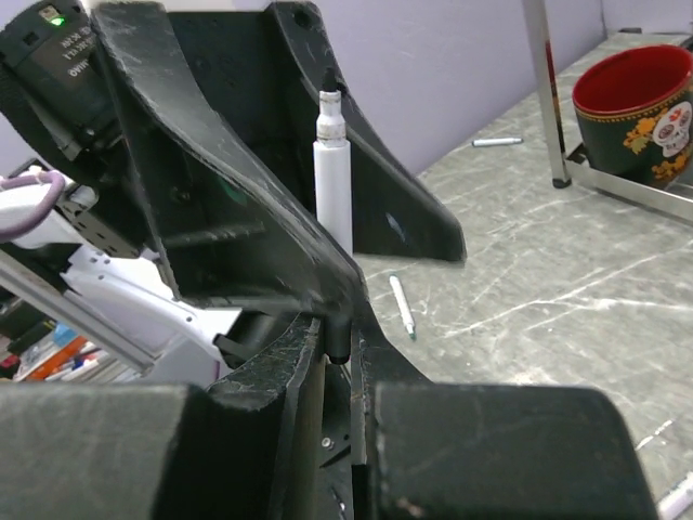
Advising a photographer using on-camera flash on two matching objects: which risks being underexposed, the white pen at (332, 179) or the teal-tipped pen at (402, 308)?
=> the teal-tipped pen
If paint floods the photo upward from the bottom, does the white pen at (332, 179) stay clear of it longer than the teal-tipped pen at (402, 308)?
=> yes
Scanning the photo from top to bottom, do you reach the teal-tipped pen at (402, 308) after the white pen at (332, 179)?
=> yes
